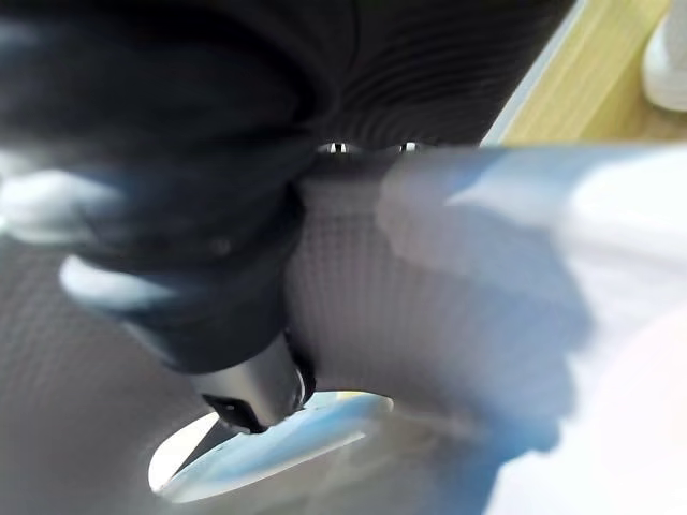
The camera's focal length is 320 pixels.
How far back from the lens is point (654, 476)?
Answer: 0.04 metres.
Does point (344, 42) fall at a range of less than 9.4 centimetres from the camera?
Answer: Yes.
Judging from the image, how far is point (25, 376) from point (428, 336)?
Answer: 0.06 metres.
